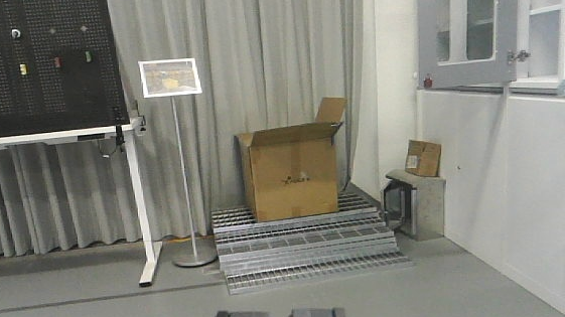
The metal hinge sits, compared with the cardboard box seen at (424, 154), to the right in the photo.
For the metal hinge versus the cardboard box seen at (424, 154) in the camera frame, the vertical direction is up.
